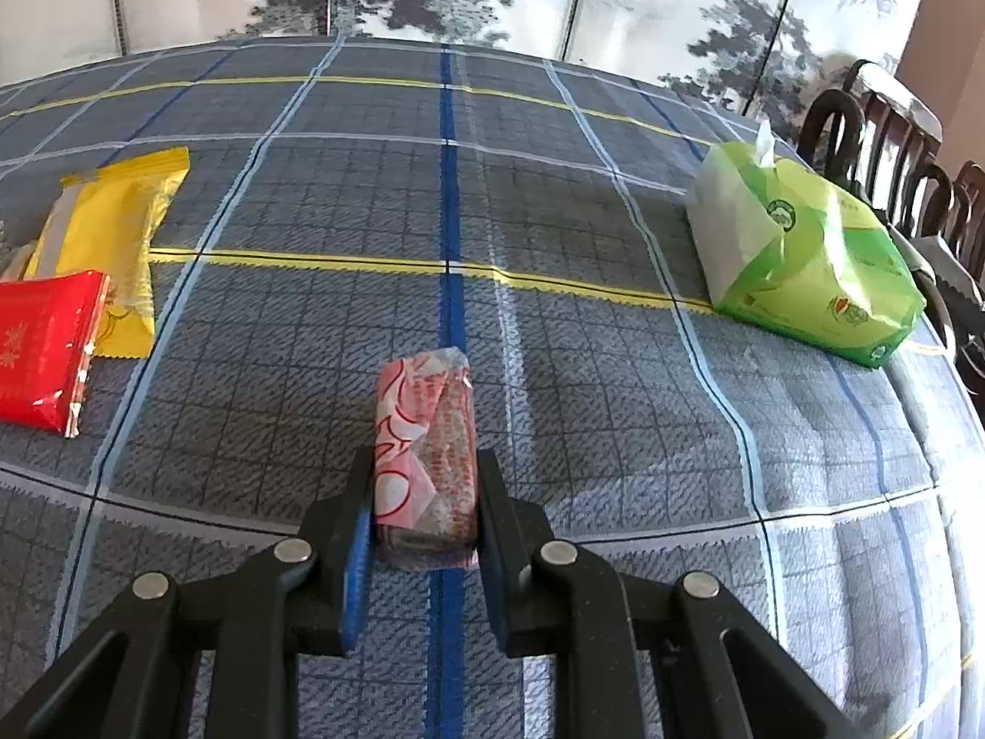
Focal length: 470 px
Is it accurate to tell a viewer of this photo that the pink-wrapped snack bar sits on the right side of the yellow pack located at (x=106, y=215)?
Yes.
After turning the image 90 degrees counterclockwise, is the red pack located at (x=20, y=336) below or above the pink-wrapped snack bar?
Below.
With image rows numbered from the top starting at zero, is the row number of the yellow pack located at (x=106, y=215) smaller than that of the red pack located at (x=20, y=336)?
Yes.
